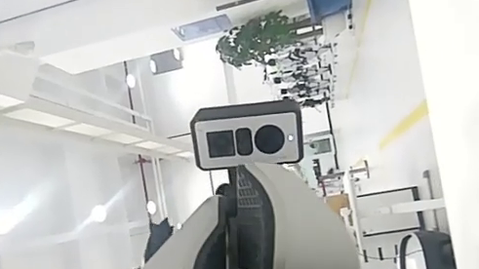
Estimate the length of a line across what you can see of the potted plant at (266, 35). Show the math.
True span ≈ 109.9 cm
Opposite edges: (220, 57), (293, 23)
Span in the image = √((293 - 220)² + (57 - 23)²) = 81 px
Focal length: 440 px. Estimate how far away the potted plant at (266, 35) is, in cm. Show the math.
Depth = focal length × true span / span in the image = 440 × 109.9 / 81 = 597.0 cm
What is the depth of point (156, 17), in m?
5.60
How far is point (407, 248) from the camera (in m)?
2.96
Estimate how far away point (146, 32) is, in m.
5.72
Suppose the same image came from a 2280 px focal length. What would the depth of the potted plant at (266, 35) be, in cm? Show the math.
Depth = focal length × true span / span in the image = 2280 × 109.9 / 81 = 3093.5 cm
